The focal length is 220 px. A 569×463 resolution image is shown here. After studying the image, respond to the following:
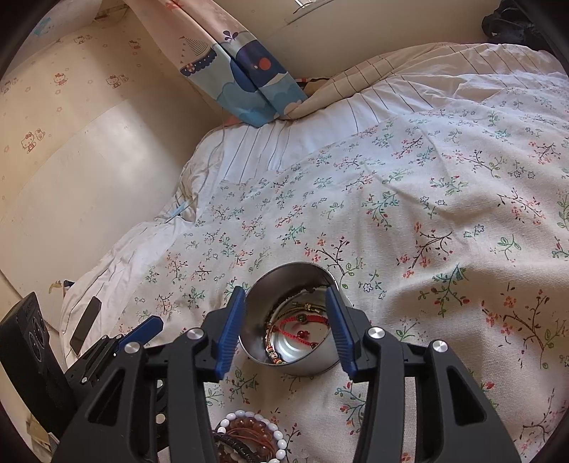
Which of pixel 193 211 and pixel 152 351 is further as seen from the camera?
pixel 193 211

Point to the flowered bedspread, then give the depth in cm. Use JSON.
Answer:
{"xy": [445, 213], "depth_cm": 15.7}

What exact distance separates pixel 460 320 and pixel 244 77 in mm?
966

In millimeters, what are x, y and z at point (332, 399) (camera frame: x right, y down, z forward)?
(36, 124, 134)

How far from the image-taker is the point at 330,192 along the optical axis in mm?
316

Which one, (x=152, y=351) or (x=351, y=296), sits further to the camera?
(x=351, y=296)

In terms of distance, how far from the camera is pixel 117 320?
0.336 meters

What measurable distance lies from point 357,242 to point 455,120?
27.5 centimetres

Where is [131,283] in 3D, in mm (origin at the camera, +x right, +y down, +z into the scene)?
(-348, 100, 397)

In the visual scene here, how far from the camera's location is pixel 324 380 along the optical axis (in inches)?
6.18

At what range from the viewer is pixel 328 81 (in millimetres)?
697

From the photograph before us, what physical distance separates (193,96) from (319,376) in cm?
136.7

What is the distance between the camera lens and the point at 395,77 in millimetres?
459

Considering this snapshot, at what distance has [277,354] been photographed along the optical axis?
0.619 ft

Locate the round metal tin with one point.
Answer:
[302,355]

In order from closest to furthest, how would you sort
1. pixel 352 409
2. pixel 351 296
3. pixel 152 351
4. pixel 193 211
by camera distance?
pixel 152 351, pixel 352 409, pixel 351 296, pixel 193 211

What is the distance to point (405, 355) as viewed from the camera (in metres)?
0.067

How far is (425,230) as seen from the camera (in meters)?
0.167

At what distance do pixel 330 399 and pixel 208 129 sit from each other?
1258 mm
